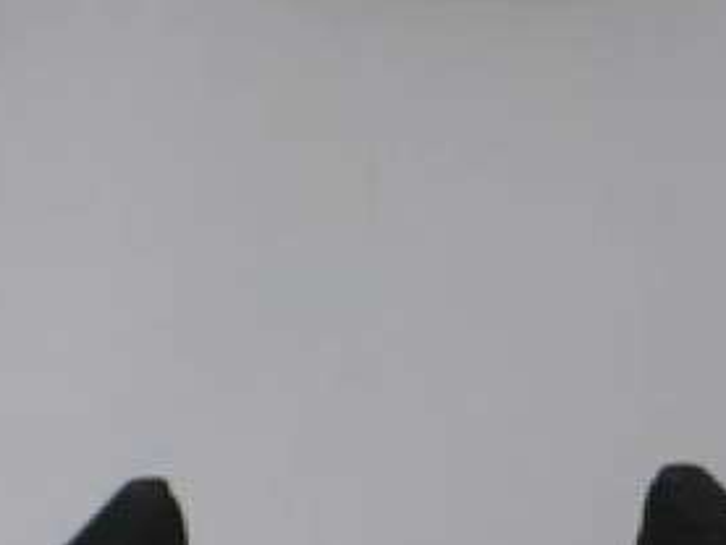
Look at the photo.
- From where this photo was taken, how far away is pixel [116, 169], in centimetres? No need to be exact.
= 47
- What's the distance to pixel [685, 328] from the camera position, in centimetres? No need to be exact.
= 41
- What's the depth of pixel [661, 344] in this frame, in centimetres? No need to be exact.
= 41
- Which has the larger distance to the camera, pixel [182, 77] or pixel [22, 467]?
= pixel [182, 77]
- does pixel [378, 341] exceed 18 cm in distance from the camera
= yep
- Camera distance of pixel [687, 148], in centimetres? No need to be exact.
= 46
